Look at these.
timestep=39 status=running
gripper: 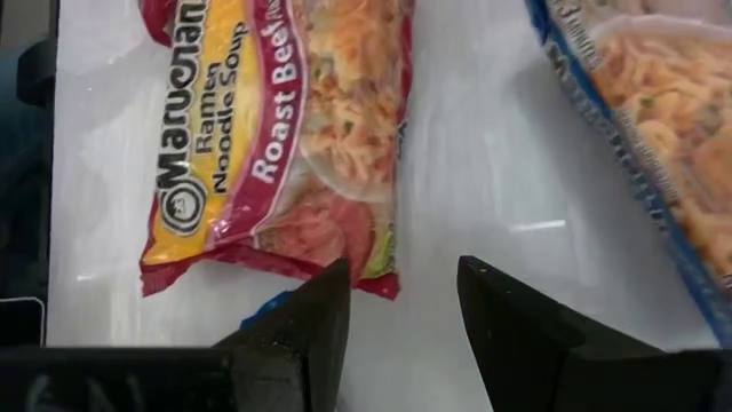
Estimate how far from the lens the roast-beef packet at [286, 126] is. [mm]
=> 126
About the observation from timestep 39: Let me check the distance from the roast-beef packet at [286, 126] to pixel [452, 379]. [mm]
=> 107
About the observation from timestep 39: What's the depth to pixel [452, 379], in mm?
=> 133
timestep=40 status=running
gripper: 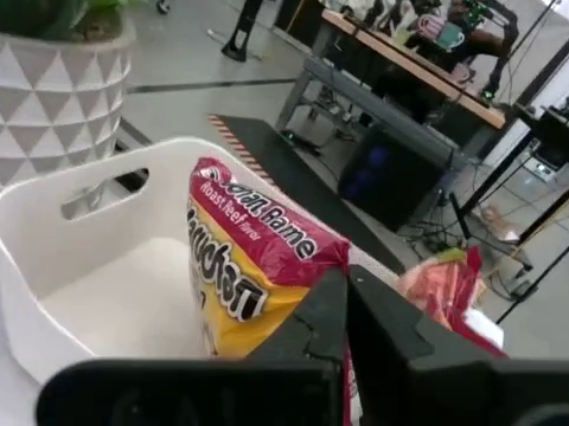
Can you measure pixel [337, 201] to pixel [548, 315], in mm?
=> 1567
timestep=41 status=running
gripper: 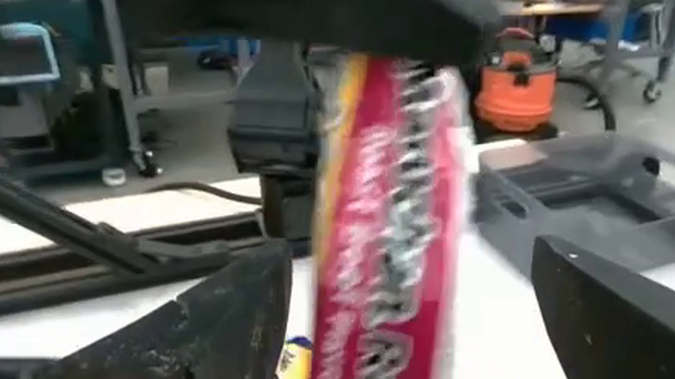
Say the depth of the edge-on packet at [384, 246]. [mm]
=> 97
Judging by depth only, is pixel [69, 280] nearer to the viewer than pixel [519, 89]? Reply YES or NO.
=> YES
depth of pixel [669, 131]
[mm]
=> 2869
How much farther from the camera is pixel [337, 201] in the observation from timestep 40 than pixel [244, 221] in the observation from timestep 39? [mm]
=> 2057
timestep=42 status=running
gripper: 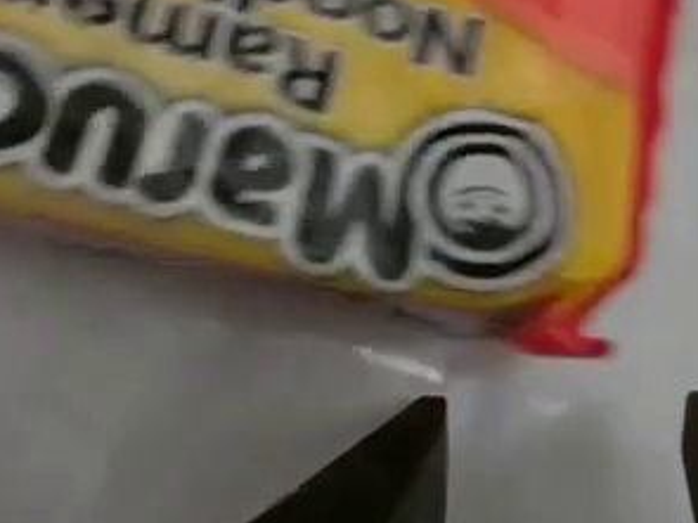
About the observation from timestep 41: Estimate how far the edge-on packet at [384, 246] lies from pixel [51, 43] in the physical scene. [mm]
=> 2444
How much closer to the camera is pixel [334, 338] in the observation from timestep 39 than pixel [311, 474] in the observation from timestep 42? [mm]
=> 31
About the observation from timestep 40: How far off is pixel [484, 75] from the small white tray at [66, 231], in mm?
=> 2569
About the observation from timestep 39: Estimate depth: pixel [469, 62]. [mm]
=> 147
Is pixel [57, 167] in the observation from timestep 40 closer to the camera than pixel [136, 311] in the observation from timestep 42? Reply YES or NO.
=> NO
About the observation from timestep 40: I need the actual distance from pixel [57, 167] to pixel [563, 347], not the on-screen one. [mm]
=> 2718
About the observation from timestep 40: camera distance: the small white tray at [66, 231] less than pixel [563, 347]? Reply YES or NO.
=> YES
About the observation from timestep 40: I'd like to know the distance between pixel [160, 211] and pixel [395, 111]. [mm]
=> 2177
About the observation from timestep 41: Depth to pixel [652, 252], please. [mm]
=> 429
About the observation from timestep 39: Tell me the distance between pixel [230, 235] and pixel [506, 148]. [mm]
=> 105
